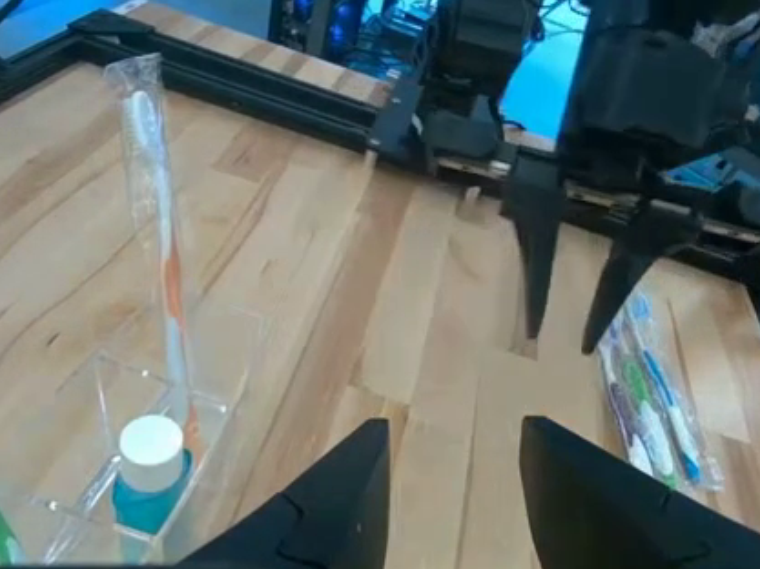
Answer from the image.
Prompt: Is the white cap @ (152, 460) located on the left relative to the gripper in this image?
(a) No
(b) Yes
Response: (b) Yes

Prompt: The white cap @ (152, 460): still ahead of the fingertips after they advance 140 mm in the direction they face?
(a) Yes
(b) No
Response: (b) No

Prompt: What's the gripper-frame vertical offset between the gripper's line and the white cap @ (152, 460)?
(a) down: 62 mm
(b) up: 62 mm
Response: (a) down: 62 mm

